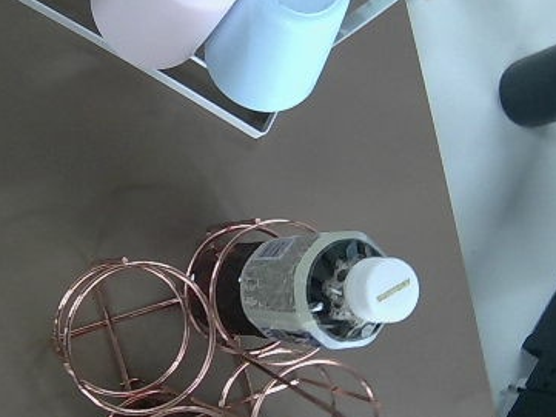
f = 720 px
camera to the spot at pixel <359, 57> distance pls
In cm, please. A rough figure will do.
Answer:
Approximately 59 centimeters.
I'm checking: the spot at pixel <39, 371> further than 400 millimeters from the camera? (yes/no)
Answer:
yes
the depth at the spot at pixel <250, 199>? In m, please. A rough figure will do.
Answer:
The depth is 0.55 meters.
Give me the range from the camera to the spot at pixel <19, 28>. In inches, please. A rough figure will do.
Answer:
The spot at pixel <19, 28> sits about 19 inches away.
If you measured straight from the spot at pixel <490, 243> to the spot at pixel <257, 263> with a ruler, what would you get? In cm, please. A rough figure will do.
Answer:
My estimate is 40 centimeters.
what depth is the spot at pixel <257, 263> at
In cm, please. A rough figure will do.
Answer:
It's about 42 centimeters away.
